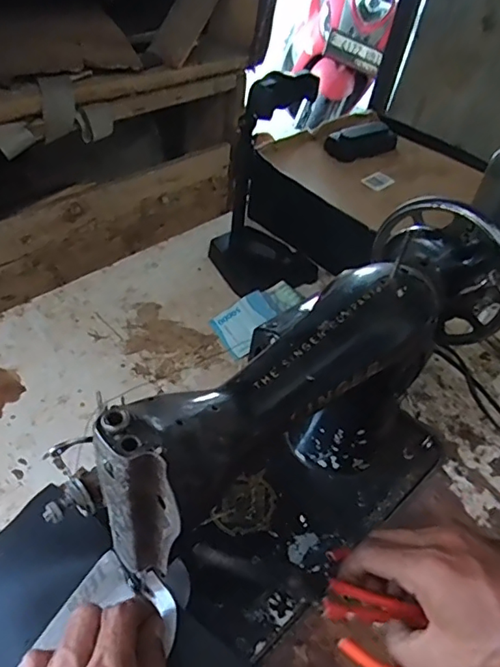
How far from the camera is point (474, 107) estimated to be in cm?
83.4

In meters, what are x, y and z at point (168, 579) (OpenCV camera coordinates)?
(-0.060, 0.183, 0.388)

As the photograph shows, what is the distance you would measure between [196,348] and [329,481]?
0.199 m

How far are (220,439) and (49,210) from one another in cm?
53.6

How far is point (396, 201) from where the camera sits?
2.202 ft

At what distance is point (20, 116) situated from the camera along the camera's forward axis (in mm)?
598

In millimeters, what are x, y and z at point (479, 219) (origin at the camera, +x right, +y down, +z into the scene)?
(180, -90, 409)

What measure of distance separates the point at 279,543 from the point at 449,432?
211 mm

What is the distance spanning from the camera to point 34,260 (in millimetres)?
717

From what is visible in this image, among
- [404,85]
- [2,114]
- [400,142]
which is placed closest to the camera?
[2,114]

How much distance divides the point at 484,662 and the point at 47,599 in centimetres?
28.4

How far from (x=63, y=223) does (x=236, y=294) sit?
280mm

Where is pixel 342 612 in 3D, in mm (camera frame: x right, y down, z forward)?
(61, 185, 345)

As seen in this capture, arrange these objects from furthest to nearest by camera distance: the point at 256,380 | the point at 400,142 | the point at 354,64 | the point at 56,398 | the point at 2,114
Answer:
the point at 354,64
the point at 400,142
the point at 2,114
the point at 56,398
the point at 256,380

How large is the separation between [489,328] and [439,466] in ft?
0.451

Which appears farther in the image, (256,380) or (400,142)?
(400,142)

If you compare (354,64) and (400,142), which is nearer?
(400,142)

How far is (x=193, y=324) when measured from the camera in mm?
584

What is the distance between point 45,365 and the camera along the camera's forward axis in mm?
523

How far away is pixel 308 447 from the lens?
1.546 ft

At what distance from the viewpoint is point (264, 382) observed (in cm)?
31.9

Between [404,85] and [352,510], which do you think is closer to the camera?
[352,510]

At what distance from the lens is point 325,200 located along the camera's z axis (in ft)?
2.032
